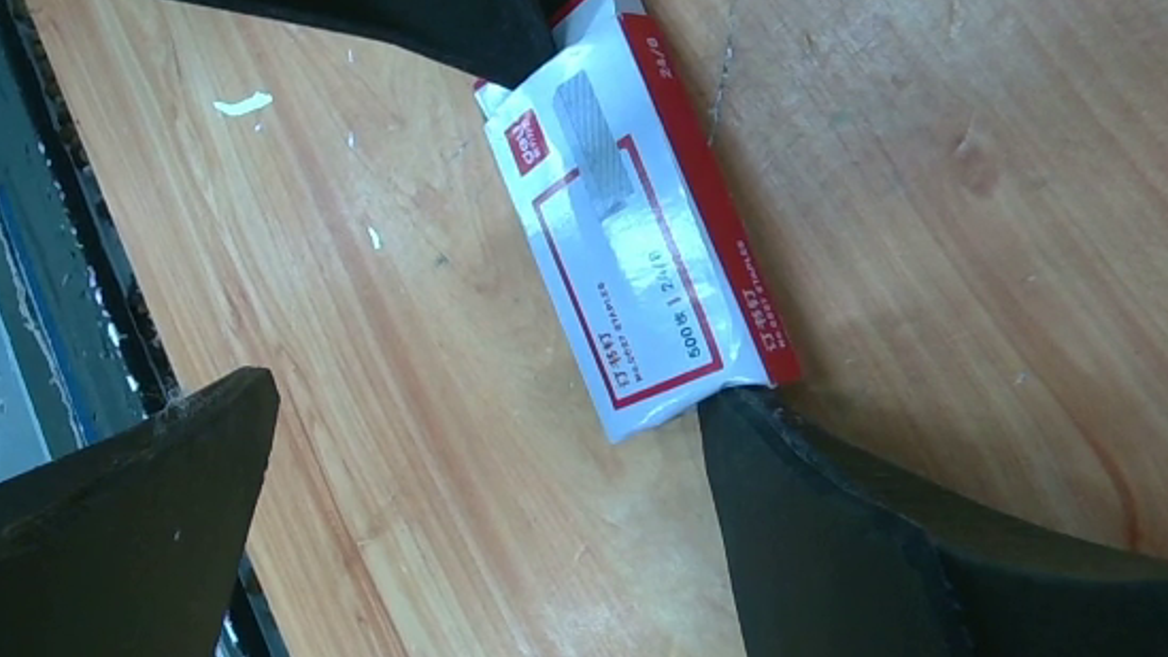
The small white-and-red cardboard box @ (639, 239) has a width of 3.9 cm.
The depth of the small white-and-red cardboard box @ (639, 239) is 14.4 cm.
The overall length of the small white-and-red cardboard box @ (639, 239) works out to 6.9 cm.
